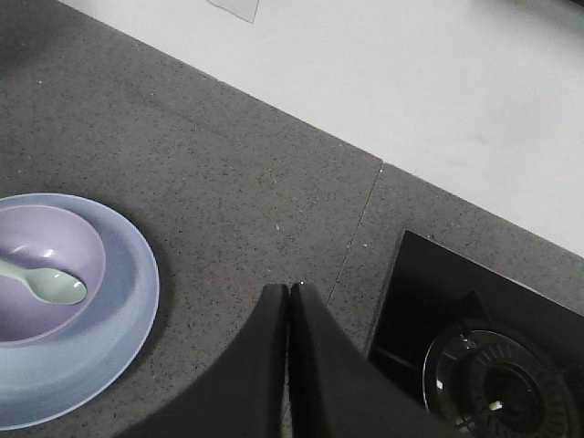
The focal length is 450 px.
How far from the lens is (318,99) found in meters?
0.622

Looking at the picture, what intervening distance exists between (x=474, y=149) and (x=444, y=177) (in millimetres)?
65

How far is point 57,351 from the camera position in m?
0.403

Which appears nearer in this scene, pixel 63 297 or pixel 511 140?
pixel 63 297

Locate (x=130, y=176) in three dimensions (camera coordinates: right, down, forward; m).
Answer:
(-0.194, -0.042, 0.534)

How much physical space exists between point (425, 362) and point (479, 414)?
70 mm

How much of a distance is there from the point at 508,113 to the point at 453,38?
11.5cm

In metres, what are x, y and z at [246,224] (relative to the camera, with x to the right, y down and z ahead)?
(-0.057, 0.015, 0.538)

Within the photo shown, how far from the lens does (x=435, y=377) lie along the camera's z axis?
0.477m

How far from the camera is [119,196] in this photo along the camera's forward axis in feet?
1.690

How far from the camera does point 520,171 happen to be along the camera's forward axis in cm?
58.4

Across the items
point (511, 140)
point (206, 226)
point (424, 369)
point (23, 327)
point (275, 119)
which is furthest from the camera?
point (275, 119)

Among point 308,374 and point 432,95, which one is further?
point 432,95

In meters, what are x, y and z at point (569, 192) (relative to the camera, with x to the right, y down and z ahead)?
(0.354, -0.025, 0.580)

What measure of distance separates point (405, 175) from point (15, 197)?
19.16 inches

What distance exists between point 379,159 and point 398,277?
19.3cm

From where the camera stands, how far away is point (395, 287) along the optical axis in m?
0.536

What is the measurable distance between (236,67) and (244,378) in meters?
0.613

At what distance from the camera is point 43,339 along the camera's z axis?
0.405 meters

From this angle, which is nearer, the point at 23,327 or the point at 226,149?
the point at 23,327

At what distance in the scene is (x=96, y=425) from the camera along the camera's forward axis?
38.6 cm

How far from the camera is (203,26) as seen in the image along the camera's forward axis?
607 millimetres

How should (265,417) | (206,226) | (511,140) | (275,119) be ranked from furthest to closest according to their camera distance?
(275,119) > (511,140) > (206,226) > (265,417)
